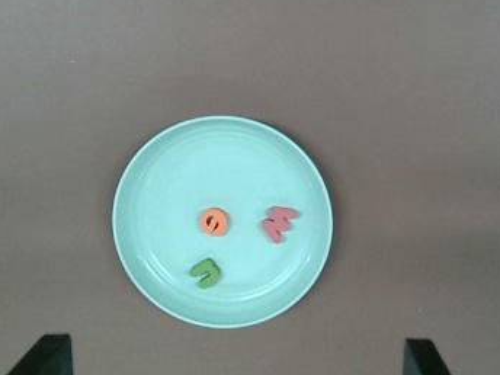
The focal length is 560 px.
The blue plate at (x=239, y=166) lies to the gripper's left.
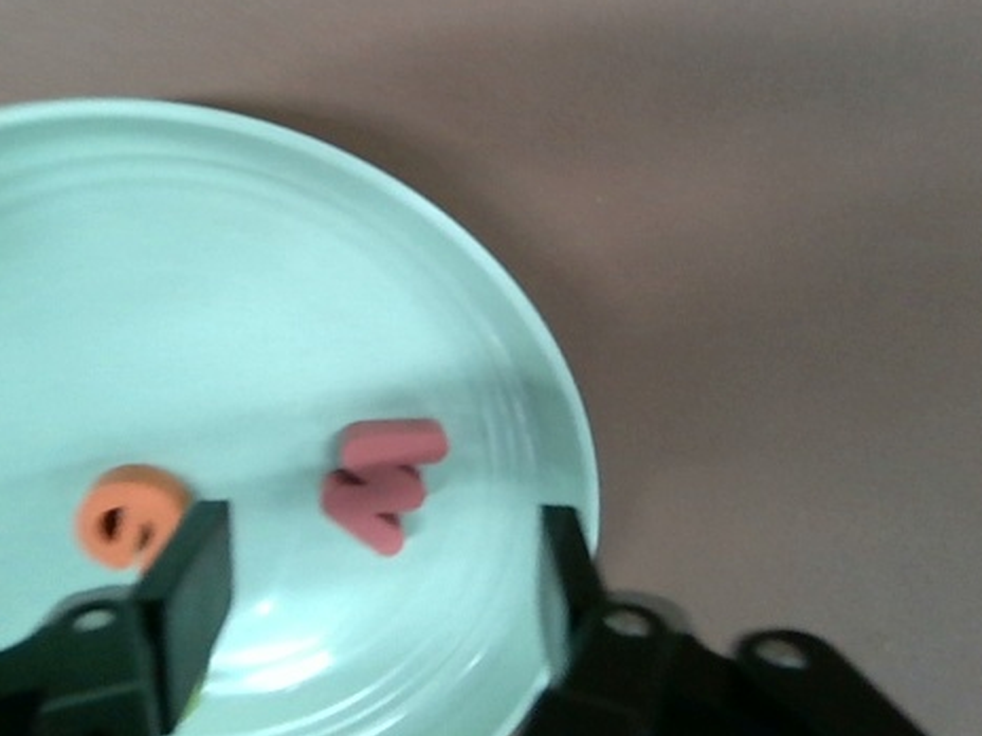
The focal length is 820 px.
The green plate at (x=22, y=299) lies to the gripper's left.
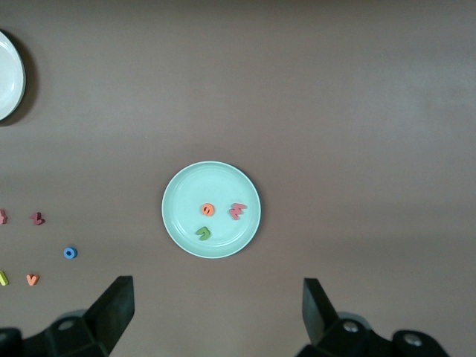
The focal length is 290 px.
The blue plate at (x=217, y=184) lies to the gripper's left.
